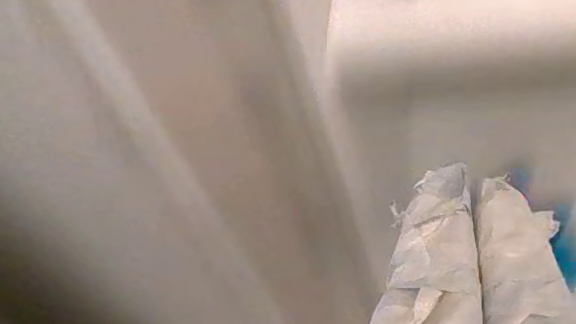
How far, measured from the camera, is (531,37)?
37.1 centimetres

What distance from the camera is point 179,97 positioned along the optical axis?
312mm

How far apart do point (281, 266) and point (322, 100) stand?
112mm

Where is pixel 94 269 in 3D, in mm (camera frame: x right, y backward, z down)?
(-110, -391, 64)

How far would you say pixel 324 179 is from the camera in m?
0.434

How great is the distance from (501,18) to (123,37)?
0.223 meters

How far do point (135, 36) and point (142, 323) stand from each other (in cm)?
22.0

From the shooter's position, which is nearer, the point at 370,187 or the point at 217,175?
the point at 217,175

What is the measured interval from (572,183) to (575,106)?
5.75 inches

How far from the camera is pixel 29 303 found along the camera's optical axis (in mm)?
422

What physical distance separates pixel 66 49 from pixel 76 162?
67 mm

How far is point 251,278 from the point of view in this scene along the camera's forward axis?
1.315ft

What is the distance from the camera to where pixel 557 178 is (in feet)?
2.652

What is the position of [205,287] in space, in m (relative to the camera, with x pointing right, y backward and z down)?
(-0.049, -0.404, 0.079)

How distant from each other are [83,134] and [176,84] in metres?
0.051

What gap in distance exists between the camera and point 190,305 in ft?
1.373

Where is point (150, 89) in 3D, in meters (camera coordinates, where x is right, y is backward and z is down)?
(-0.060, -0.305, -0.032)

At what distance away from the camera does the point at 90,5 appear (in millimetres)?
274

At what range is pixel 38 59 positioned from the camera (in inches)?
11.45
